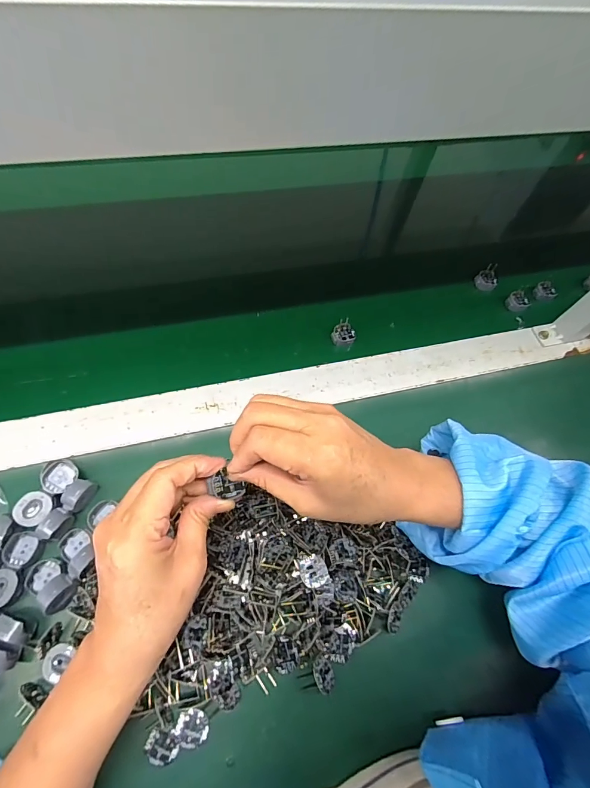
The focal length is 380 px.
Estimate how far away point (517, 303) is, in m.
0.499
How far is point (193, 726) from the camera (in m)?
0.282
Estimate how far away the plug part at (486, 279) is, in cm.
51.5
